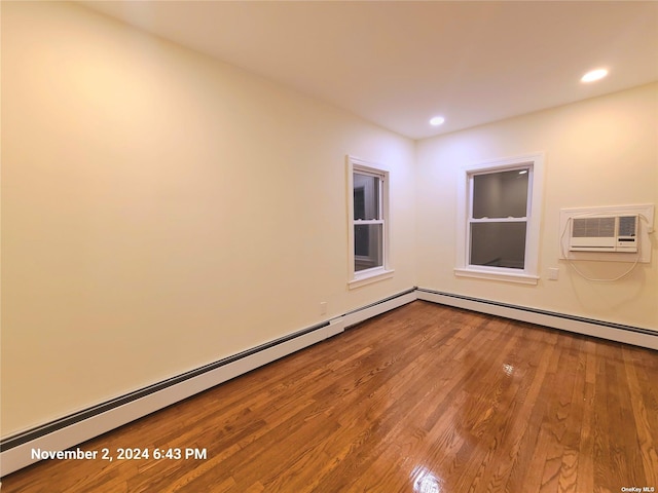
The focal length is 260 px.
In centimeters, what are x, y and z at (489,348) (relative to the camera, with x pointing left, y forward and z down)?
(-161, 263, 102)

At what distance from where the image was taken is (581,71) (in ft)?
7.33

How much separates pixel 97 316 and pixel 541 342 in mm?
3852

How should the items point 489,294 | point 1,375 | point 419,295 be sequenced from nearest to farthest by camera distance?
point 1,375 → point 489,294 → point 419,295

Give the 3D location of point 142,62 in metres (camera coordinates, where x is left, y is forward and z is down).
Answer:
(1.21, 1.71, -1.20)

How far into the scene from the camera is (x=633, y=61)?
2.11 meters

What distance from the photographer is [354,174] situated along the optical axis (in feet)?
11.2

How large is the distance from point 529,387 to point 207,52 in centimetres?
351

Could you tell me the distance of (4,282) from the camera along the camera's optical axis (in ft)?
4.43

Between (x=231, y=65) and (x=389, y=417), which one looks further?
(x=231, y=65)

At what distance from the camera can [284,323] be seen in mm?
2549

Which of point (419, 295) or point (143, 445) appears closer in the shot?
point (143, 445)

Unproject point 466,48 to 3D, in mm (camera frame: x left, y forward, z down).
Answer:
(-1013, 1944, -1461)

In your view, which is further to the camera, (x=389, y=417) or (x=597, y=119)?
(x=597, y=119)

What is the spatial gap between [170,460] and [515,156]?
4.28 m

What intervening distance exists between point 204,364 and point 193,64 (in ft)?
7.38

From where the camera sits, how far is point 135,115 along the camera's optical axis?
1696mm

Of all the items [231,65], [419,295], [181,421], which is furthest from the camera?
[419,295]

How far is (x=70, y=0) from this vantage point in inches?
57.4

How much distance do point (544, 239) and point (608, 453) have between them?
7.55 ft

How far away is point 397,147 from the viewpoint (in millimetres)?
3785

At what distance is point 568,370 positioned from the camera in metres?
2.24

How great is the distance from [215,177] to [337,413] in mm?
1936
